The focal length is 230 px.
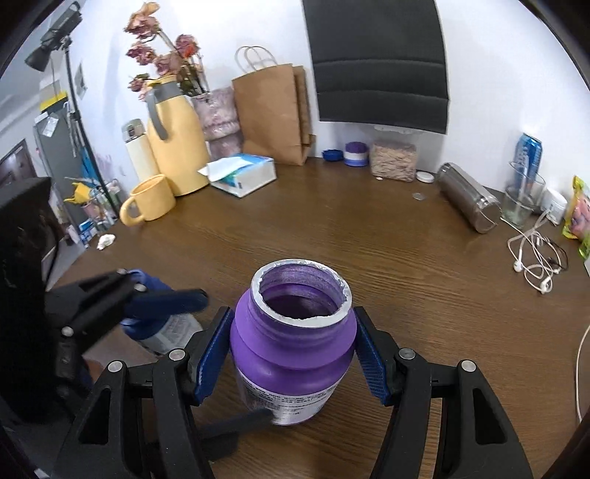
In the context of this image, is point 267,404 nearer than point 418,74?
Yes

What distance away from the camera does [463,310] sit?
18.9 cm

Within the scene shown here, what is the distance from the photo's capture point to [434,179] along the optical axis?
16.24 inches

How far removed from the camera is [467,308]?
189mm

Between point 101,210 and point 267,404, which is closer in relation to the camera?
point 267,404

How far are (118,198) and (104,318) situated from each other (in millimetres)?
1876

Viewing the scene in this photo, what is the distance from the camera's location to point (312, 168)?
509mm

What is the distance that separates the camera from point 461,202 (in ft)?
0.960

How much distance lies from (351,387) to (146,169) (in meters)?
0.595

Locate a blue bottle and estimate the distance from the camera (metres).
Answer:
(166,327), 0.164 metres

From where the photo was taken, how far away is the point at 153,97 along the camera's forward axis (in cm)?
32.2

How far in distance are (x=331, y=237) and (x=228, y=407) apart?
0.244m

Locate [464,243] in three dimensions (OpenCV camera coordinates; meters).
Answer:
(0.251, -0.010, 0.260)

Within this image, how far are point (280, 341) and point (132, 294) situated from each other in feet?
0.354

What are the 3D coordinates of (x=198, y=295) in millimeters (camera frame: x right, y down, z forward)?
(-64, 31, 145)

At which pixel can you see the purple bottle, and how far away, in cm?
(291, 353), 7.9 cm

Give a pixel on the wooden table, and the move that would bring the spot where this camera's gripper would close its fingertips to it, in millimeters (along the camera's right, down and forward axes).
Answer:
(387, 251), offset (122, -35, 146)

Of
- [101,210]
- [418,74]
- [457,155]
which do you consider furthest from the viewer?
[101,210]

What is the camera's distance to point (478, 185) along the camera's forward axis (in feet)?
0.871

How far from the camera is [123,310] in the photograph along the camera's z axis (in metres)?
0.108
